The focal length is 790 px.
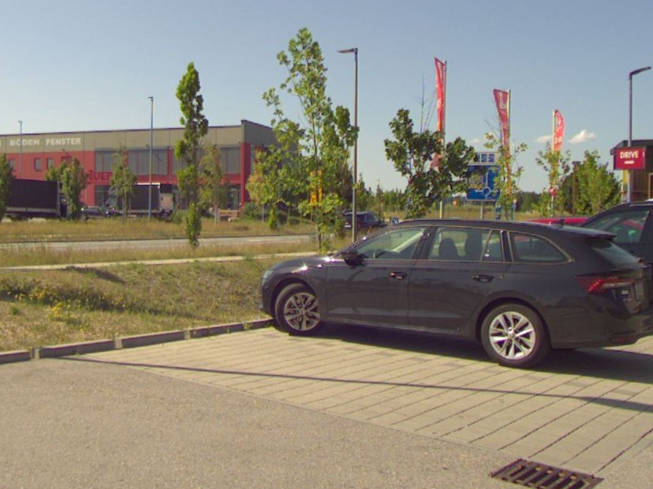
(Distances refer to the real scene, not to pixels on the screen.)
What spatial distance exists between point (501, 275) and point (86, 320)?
4998mm

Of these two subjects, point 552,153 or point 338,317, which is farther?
point 552,153

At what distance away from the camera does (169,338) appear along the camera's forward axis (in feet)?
29.7

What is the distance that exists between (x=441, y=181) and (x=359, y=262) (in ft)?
48.0

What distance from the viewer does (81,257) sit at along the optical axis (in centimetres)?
2215

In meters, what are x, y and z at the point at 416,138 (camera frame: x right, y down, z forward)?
(2.45, -2.87, 22.93)

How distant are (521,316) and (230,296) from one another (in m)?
11.9

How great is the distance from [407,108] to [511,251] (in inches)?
576

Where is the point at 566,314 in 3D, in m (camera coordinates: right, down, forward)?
(2.28, 0.65, 8.23)

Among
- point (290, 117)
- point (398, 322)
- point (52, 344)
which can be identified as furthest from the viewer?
point (290, 117)

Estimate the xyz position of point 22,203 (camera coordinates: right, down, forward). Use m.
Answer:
(-22.76, -2.95, 56.76)

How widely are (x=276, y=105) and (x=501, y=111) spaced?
13.4m

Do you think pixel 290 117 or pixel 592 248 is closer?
pixel 592 248

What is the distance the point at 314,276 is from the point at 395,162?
13557 millimetres

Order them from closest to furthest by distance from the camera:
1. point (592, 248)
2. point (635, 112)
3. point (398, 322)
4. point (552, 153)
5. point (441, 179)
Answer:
point (592, 248), point (398, 322), point (441, 179), point (635, 112), point (552, 153)

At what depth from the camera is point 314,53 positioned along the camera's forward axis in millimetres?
18567

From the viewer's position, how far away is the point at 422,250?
915 cm

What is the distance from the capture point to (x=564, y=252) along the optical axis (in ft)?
28.1

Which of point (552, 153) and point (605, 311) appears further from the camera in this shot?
point (552, 153)

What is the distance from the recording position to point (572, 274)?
8.27 metres

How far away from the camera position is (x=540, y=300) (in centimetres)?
826

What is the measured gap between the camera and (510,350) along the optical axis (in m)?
8.58

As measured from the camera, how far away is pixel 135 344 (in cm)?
861
